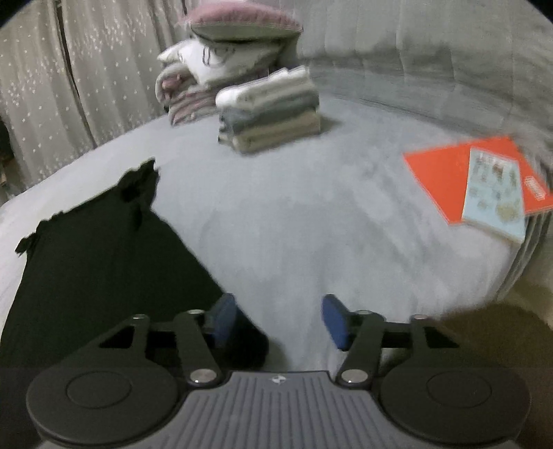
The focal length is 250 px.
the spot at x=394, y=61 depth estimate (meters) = 0.456
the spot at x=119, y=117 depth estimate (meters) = 1.940
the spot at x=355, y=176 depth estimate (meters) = 0.340
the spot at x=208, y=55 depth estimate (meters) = 0.798
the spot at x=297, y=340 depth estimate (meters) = 0.178
